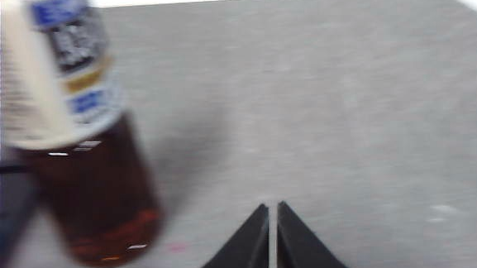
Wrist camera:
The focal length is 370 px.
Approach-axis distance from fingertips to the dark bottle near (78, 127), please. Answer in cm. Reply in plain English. For the fingertips to be even with the dark bottle near (78, 127), the arm must advance 7.2 cm.
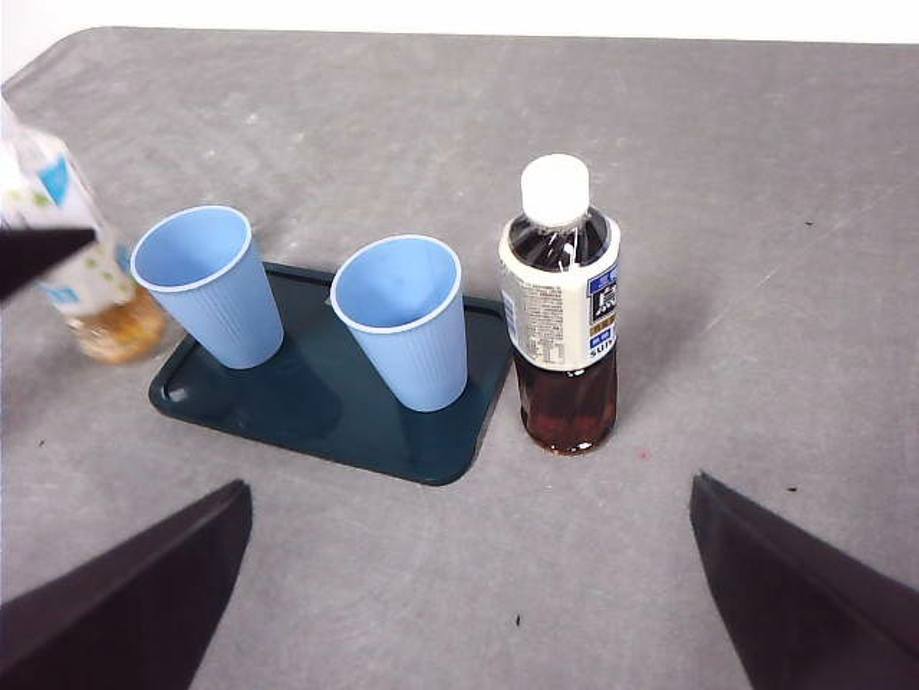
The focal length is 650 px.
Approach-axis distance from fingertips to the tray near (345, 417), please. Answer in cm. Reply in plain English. For the fingertips to be even with the tray near (345, 417), the arm must advance 31.3 cm.
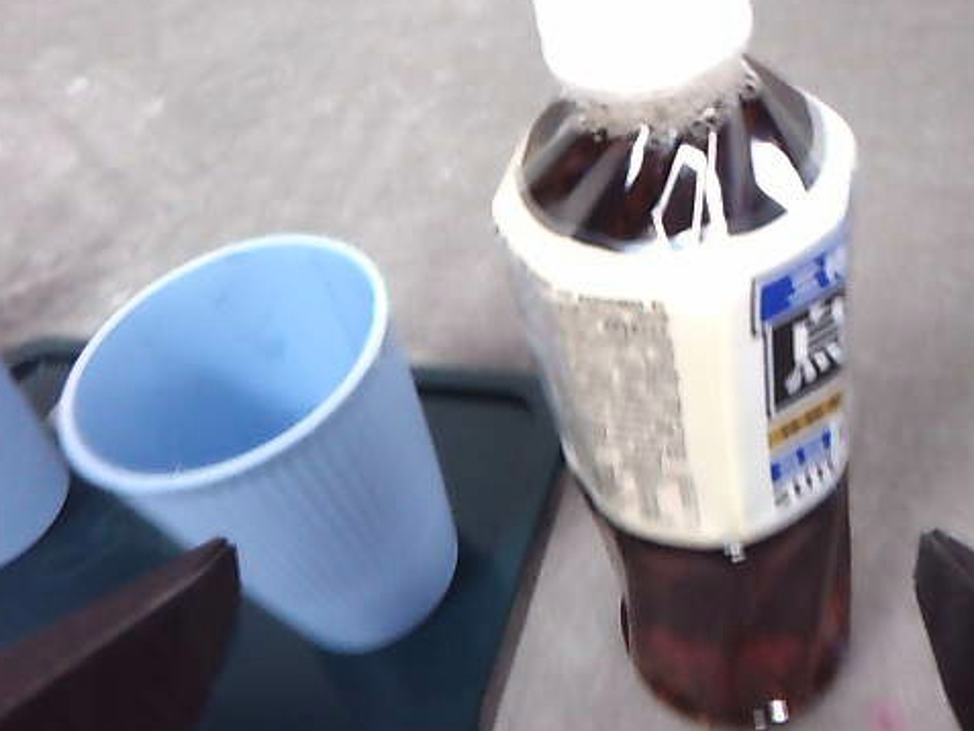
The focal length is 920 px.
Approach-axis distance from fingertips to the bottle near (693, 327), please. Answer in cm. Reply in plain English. For the fingertips to be even with the bottle near (693, 327), the arm must advance 3.2 cm.
